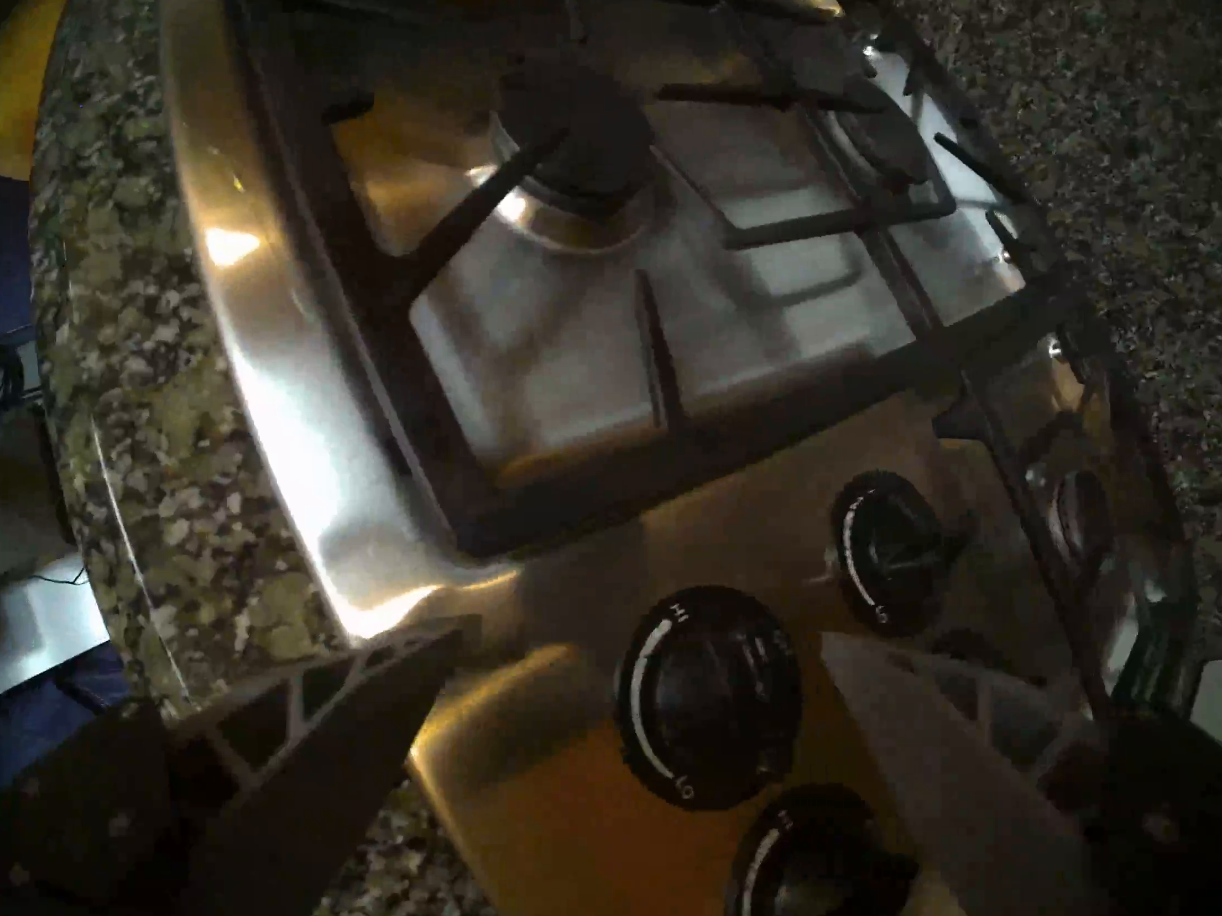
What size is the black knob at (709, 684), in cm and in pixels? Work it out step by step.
Actual size ≈ 6.8 cm
Edge pixels: (709, 586), (709, 810)
Size in pixels = 810 - 586 = 224 px
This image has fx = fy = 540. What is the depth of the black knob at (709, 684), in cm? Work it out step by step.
Depth = focal length · actual size / size in pixels = 540 · 6.8 / 224 = 16.4 cm
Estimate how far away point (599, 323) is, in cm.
19.4
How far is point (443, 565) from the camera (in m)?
0.143
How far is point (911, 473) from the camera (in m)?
0.233
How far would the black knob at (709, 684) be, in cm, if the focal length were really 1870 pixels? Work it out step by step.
Depth = focal length · actual size / size in pixels = 1870 · 6.8 / 224 = 56.8 cm
